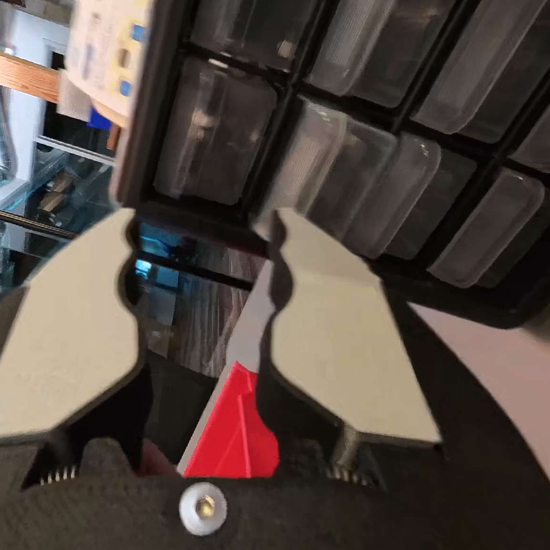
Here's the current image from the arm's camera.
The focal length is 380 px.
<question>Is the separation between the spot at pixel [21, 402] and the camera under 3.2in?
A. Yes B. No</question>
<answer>A</answer>
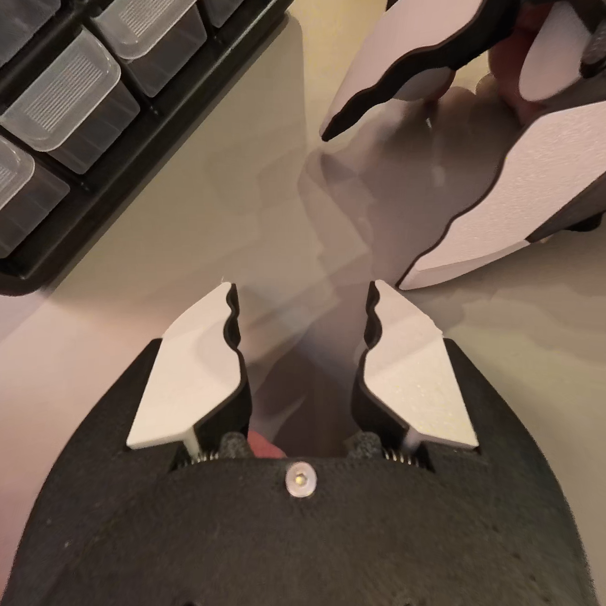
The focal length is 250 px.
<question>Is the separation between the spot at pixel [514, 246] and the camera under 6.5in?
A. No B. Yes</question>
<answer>B</answer>
